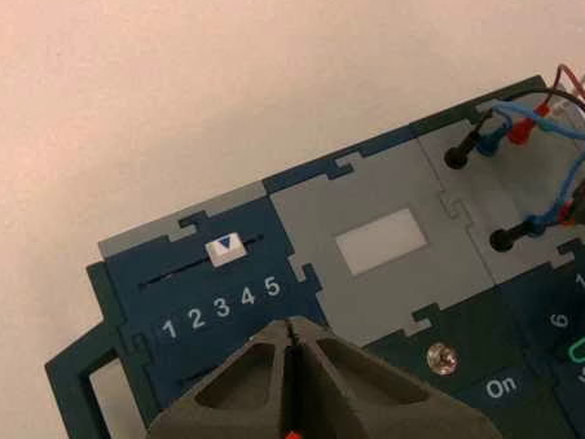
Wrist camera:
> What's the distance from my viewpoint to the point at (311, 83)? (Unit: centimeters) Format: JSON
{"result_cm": 45.5}
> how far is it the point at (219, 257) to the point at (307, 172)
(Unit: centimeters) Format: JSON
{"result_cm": 7.5}
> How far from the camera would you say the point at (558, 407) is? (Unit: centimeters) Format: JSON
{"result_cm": 31.5}
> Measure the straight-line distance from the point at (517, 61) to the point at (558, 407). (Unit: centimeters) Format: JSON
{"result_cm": 29.8}
